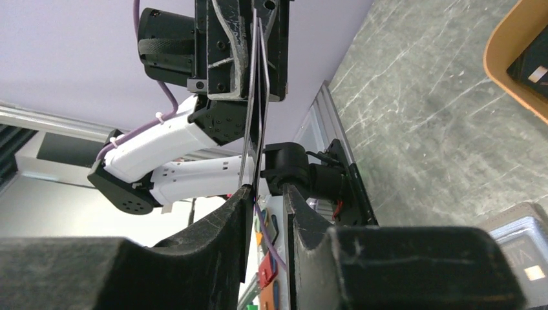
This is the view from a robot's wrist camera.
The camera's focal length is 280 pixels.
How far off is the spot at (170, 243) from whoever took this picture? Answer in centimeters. 7.0 cm
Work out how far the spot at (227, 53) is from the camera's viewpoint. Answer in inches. 8.0 in
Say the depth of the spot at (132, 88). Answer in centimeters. 65.6 cm
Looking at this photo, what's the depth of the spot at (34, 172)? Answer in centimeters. 316.6 cm
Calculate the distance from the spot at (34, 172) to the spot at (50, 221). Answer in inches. 26.6 in
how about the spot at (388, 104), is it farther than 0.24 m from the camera yes
